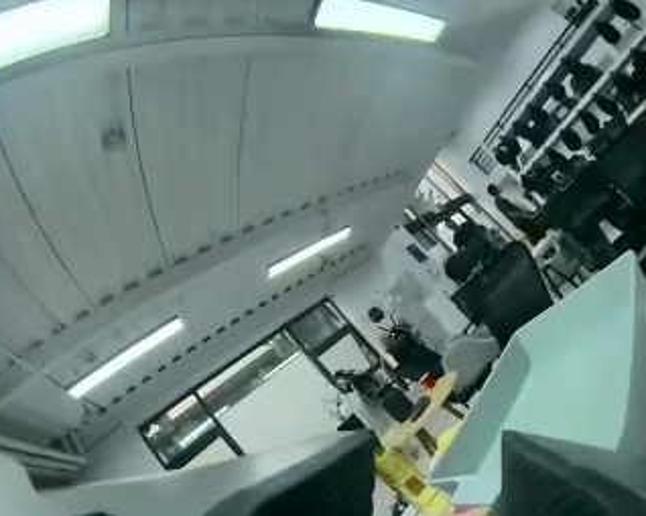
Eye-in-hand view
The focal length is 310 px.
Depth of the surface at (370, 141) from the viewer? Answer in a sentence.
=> The surface at (370, 141) sits about 3.29 m away.
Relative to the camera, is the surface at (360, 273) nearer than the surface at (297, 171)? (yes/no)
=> No.
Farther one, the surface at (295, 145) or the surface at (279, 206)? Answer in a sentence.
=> It's the surface at (279, 206).
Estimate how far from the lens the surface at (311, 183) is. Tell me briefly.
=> Roughly 3.30 m from the viewpoint.
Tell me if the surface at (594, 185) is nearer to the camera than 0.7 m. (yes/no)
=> No.
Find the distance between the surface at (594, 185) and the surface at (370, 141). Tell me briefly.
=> roughly 2.33 m
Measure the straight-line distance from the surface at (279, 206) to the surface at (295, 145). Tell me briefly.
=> About 0.72 m apart.
